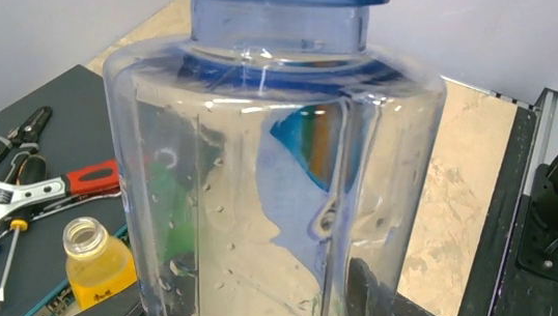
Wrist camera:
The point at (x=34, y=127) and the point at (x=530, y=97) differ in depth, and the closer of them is the point at (x=34, y=127).
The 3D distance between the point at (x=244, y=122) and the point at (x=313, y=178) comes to 1.3cm.
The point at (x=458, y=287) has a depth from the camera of 53.9cm.
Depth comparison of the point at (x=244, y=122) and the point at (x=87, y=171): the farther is the point at (x=87, y=171).
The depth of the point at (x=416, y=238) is 58.4cm.
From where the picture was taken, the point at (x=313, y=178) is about 6.6cm away.
